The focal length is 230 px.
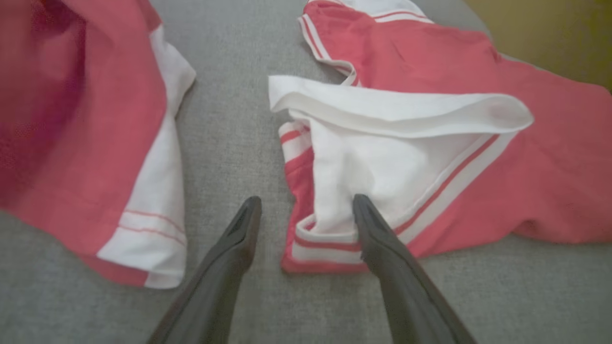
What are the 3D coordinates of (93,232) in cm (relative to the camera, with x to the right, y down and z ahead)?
(-7.0, 1.7, 7.5)

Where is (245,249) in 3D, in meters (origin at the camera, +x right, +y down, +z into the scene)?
(-0.020, 0.023, 0.078)

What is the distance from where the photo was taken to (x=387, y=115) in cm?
11.8

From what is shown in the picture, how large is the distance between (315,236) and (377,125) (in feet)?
0.218

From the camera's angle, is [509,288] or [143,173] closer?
[143,173]

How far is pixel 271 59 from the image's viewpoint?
0.557ft

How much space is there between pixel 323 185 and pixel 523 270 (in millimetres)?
126

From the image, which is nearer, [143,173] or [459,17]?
[143,173]

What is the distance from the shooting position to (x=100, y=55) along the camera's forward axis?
89mm

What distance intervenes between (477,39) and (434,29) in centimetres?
5.3

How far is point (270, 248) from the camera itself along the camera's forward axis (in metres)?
0.102

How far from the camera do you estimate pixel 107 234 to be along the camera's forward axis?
74 mm

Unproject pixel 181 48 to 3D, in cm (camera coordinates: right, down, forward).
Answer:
(-8.5, -9.3, 15.7)

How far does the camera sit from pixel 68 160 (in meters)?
0.089

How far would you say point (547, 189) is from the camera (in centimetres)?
13.8

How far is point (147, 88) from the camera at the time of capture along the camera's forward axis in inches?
3.49

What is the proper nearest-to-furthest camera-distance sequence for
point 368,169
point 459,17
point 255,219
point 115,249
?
point 115,249
point 255,219
point 368,169
point 459,17

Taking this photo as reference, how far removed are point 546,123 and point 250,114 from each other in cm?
25.1

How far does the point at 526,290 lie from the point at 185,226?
0.175 m

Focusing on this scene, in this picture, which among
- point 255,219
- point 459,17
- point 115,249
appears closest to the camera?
point 115,249

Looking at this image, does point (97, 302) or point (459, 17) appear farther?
point (459, 17)

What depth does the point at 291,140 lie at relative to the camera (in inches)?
4.41

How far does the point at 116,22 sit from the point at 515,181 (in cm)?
21.7
